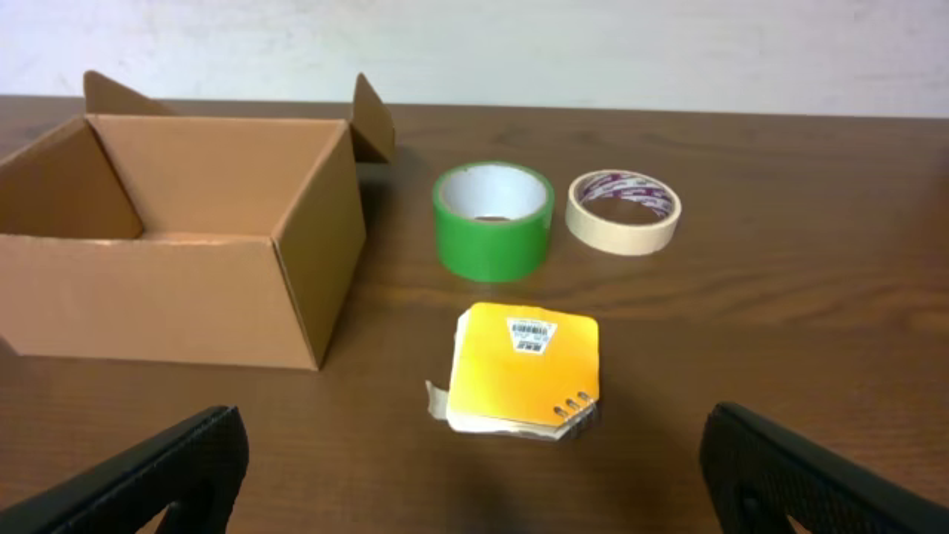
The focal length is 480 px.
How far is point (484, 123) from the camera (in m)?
0.56
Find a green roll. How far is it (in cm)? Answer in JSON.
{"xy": [493, 195], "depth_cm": 39.8}
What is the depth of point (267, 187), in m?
0.36
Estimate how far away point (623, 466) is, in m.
0.25
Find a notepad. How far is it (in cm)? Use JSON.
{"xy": [525, 362], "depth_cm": 27.4}
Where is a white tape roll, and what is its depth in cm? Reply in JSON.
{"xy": [627, 239], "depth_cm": 37.0}
